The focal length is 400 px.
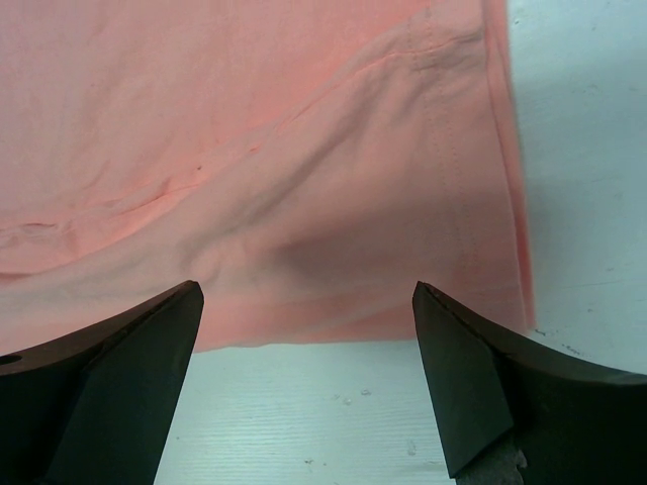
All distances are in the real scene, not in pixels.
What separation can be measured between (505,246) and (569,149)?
0.159 ft

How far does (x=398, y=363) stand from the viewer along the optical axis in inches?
8.98

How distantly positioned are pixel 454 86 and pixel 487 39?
20 mm

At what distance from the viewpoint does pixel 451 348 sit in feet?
0.359

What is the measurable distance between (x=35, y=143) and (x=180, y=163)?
0.092 metres

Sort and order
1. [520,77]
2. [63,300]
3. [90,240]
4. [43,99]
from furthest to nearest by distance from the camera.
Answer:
1. [63,300]
2. [90,240]
3. [43,99]
4. [520,77]

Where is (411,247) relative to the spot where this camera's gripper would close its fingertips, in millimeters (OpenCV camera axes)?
(50, -17, 46)

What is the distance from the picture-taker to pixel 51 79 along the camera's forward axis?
0.202 meters

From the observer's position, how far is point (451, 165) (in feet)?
0.571

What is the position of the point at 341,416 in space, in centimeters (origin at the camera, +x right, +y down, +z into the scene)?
(1.1, 11.0, 25.8)

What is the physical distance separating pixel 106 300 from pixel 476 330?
0.243 metres

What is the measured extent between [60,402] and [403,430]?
223mm

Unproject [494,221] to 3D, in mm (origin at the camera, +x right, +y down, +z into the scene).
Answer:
(78, -12, 180)

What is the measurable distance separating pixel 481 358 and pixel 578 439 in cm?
3.2

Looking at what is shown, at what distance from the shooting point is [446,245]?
19.0 centimetres

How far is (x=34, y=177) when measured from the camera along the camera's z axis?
0.762ft

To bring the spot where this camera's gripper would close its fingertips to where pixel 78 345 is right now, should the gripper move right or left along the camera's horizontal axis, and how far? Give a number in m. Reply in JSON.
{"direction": "left", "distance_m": 0.047}

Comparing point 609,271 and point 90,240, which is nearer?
point 609,271

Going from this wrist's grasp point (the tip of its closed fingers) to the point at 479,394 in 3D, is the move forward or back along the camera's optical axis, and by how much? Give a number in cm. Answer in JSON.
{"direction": "back", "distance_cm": 5.9}

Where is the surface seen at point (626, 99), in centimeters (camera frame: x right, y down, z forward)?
(11.5, -5.7, 14.8)

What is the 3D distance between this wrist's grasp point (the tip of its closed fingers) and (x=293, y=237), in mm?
64

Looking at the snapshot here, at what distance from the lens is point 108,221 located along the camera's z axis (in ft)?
0.760

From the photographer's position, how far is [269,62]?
0.568 feet

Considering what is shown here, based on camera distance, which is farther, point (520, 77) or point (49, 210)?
point (49, 210)

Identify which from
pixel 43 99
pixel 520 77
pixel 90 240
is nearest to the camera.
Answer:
pixel 520 77

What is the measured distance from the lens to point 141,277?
0.802ft

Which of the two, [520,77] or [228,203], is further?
[228,203]
